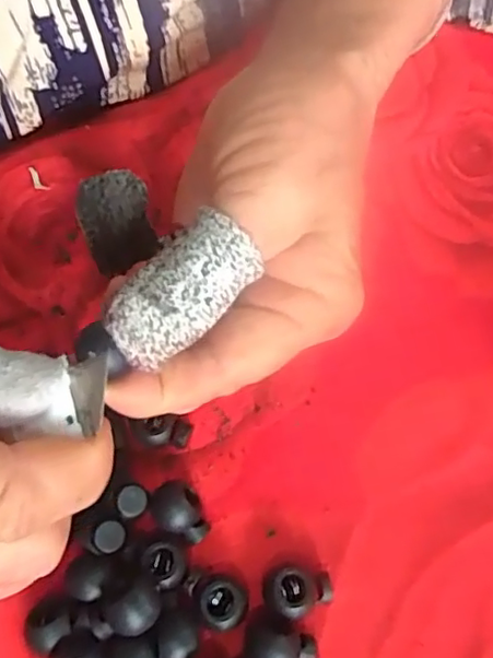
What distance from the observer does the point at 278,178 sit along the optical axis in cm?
16.1

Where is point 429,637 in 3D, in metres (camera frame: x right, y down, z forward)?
(0.053, 0.090, 0.180)

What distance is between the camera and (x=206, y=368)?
0.562 feet

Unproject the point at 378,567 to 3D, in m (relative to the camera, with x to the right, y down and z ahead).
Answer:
(0.040, 0.073, 0.188)

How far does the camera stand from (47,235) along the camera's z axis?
0.754 ft

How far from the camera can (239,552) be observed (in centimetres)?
19.1

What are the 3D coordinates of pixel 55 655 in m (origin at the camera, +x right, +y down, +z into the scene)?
(-0.052, 0.089, 0.168)

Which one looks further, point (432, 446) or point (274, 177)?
point (432, 446)

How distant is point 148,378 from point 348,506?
0.258 feet

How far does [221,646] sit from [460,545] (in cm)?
7.8

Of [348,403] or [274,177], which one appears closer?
[274,177]

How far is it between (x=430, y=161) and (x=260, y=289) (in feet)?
0.385

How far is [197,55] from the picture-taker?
0.250 meters

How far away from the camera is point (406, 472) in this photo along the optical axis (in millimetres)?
201

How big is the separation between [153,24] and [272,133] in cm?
8.8

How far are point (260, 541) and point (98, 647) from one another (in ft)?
0.181

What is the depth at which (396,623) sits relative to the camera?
0.597 feet

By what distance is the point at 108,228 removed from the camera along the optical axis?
7.37 inches

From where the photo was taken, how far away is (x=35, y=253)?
0.748 feet
